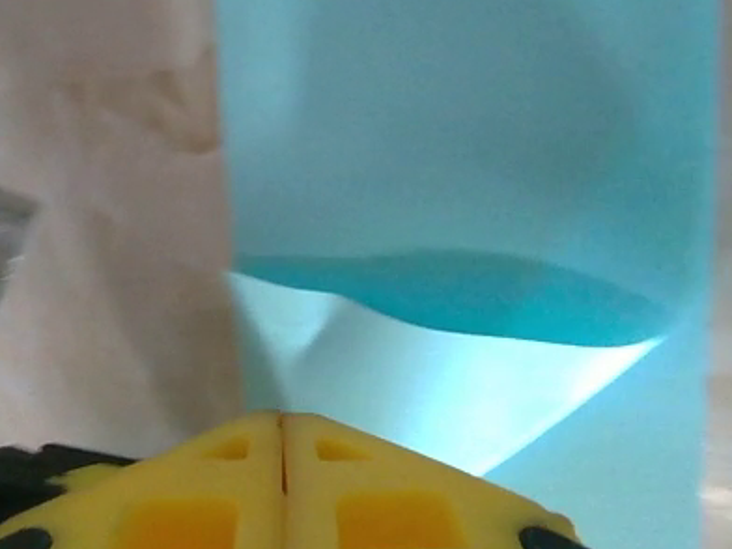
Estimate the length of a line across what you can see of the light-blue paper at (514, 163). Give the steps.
Actual size ≈ 9.7 cm
Edges: (228, 160), (712, 166)
Size in pixels = √((712 − 228)² + (166 − 160)²) = 484 px
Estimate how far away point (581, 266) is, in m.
0.124
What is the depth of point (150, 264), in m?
0.194
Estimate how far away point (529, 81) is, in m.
0.126
